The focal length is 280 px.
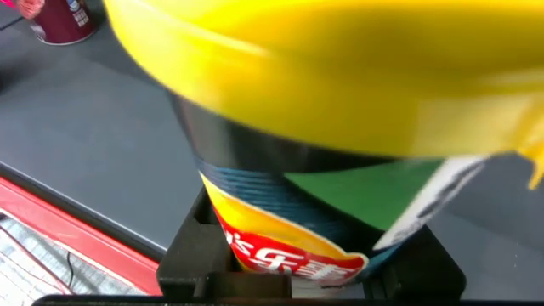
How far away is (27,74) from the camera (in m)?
0.29

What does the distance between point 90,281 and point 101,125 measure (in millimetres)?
999

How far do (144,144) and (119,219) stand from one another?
7.4 centimetres

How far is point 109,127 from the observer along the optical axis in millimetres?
270

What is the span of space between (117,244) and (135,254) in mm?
17

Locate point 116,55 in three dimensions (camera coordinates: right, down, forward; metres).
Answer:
(-0.183, -0.113, 0.325)

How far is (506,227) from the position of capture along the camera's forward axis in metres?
0.25

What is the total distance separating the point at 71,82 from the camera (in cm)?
29.6

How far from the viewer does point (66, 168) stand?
0.24m

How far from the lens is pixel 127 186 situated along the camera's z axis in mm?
239

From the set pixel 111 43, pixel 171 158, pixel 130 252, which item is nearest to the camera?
pixel 130 252

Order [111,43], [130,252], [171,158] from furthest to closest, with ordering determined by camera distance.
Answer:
[111,43], [171,158], [130,252]

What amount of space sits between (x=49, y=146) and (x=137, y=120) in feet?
0.25

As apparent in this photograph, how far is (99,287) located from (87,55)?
985mm

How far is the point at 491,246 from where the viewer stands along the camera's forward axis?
0.24m

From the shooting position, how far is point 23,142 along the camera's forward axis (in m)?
0.25

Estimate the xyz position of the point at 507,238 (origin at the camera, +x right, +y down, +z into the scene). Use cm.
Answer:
(20.5, 7.5, 24.8)

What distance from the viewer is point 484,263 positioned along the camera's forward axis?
232 mm

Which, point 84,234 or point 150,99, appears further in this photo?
point 150,99

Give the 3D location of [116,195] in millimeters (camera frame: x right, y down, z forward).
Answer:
(-130, 35, 233)

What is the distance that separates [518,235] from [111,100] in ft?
1.33

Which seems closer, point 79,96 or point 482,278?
point 482,278

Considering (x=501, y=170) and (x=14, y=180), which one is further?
(x=501, y=170)
